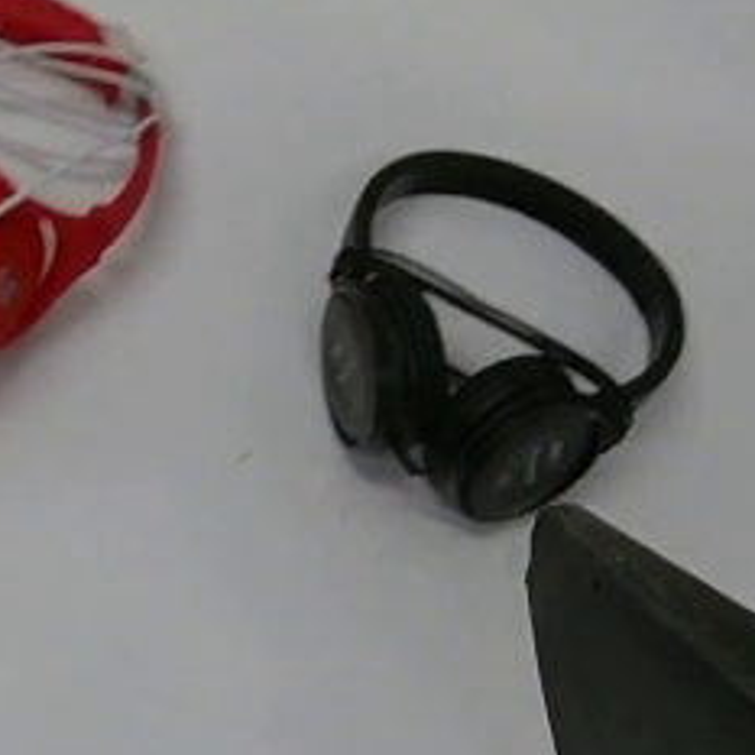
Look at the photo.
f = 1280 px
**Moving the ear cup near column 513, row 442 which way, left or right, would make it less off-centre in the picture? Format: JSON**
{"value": "left"}

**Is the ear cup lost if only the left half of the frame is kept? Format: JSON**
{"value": "yes"}

